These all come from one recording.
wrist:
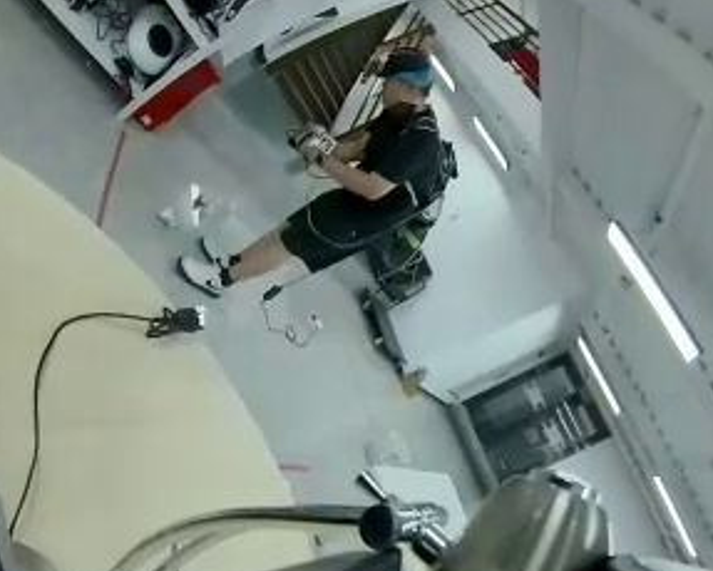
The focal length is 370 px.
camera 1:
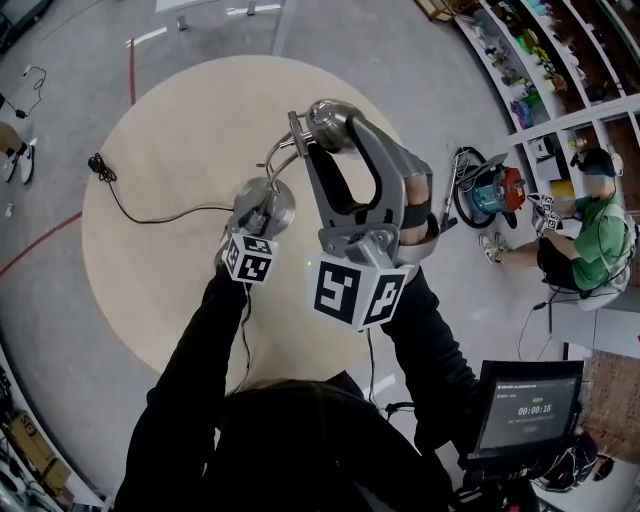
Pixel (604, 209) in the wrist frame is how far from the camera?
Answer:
about 11.1 feet
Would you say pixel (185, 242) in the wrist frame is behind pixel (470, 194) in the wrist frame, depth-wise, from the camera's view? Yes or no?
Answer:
no
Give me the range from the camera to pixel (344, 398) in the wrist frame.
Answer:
about 10.3 feet
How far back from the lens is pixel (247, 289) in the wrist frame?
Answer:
about 8.8 feet
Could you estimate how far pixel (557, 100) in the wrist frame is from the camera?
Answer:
about 10.3 feet
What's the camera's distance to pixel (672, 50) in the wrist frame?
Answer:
about 4.9 feet
